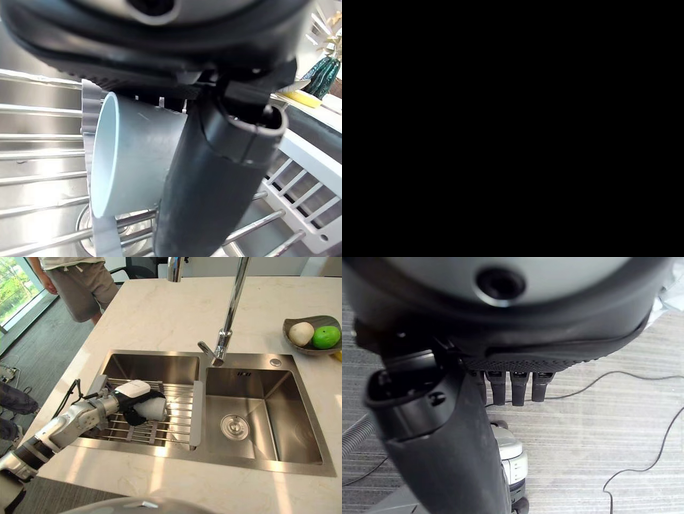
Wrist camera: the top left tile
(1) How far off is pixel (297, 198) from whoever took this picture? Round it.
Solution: About 20 cm.
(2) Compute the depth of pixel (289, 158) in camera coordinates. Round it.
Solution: About 21 cm.
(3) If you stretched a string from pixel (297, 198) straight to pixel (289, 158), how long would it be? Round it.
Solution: About 5 cm.
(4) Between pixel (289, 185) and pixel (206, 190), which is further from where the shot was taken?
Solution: Pixel (289, 185).
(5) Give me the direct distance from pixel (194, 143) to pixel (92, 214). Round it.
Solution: About 9 cm.
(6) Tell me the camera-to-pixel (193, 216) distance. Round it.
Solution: About 7 cm.
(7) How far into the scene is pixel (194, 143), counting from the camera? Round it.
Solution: About 6 cm.
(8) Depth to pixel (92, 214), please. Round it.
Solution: About 10 cm.
